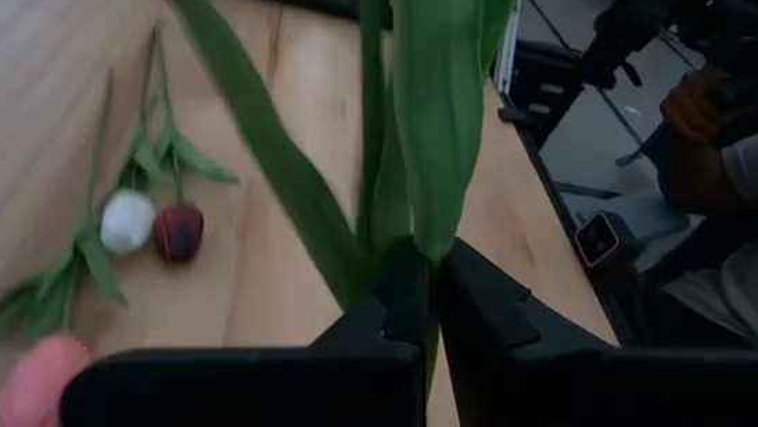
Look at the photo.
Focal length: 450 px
Operator: In top-left-origin pixel coordinates, would checking whether the y of the white tulip near (126, 219) is below the y of the pink tulip near (56, 359) numerically return true?
Robot: yes
Operator: Which way, left or right, is the wrong direction to pan the camera to centre the white tulip near (126, 219)?
Robot: right
